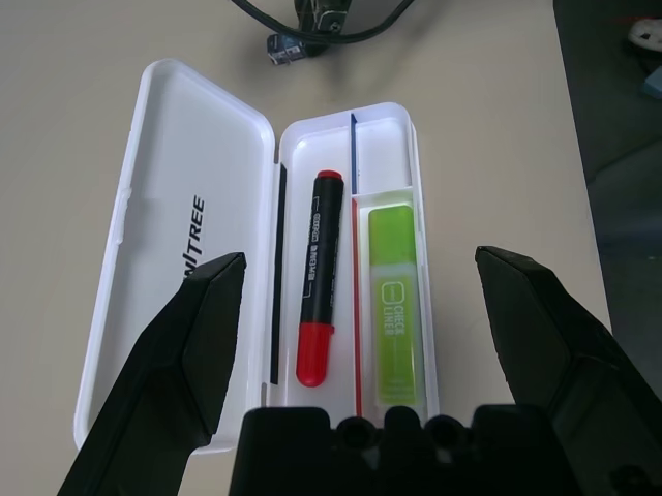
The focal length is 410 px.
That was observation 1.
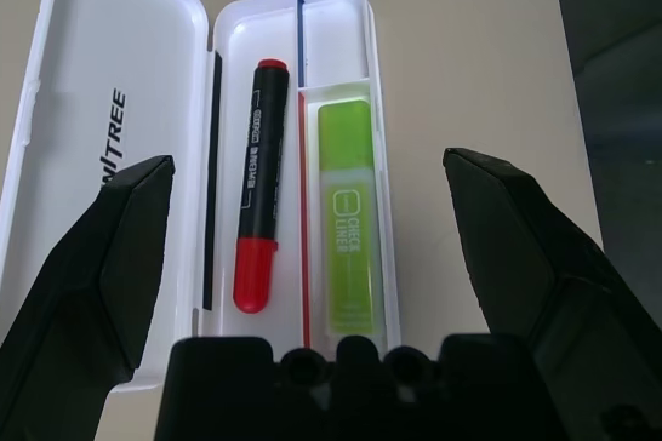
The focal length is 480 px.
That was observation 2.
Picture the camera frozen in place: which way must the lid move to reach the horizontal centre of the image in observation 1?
Right.

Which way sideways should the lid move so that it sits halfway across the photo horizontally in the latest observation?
Right.

